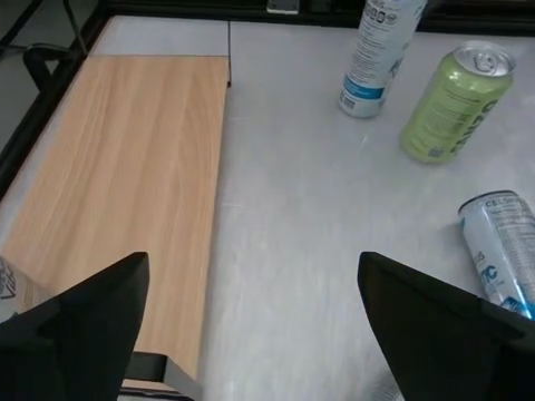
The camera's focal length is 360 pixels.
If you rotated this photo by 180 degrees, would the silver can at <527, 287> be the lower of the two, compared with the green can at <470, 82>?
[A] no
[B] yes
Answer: [A]
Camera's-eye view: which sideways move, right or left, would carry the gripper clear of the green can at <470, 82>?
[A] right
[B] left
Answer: [B]
